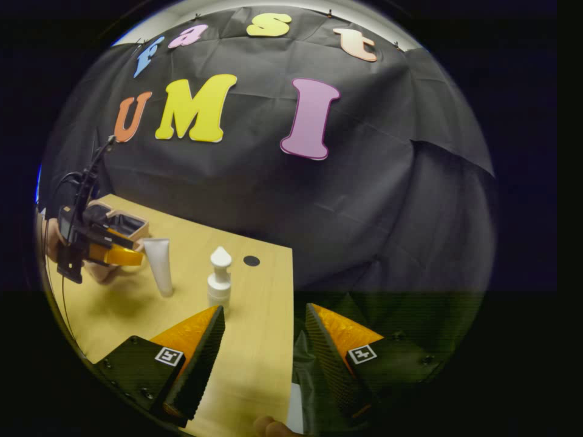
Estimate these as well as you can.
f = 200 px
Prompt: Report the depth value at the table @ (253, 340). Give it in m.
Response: 0.363 metres

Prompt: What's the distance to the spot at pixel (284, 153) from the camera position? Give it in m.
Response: 0.672 metres

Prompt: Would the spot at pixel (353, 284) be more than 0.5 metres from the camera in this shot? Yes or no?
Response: Yes

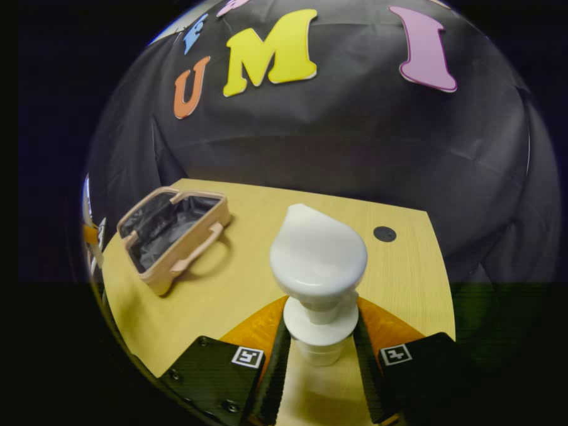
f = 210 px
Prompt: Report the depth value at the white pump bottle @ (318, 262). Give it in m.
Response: 0.074 metres

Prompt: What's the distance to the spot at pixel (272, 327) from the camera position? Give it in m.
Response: 0.098 metres

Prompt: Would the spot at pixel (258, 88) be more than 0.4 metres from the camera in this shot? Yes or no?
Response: Yes

